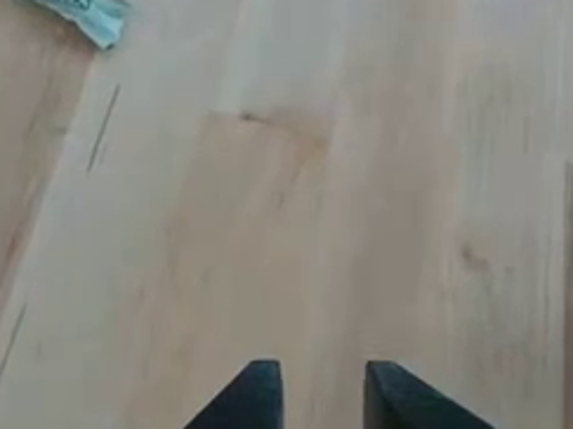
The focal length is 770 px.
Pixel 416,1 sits 0.314 meters from the camera.
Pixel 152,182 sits 0.257 meters from the camera.
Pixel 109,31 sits 0.282 meters from the camera.
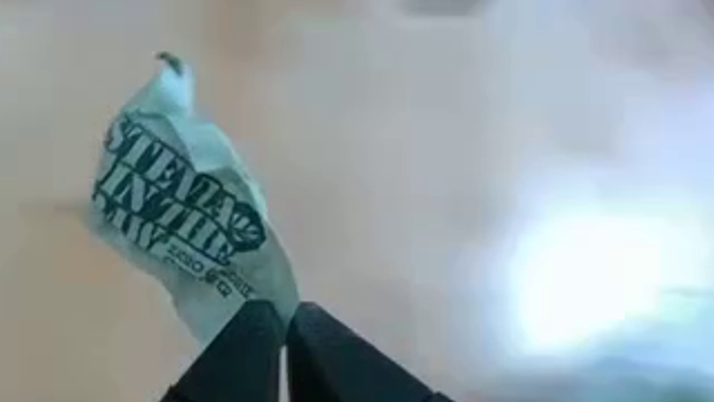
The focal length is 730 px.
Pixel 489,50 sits 0.369 meters from the camera.
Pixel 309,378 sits 0.087 meters from the camera.
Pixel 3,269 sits 0.188 meters from the camera.
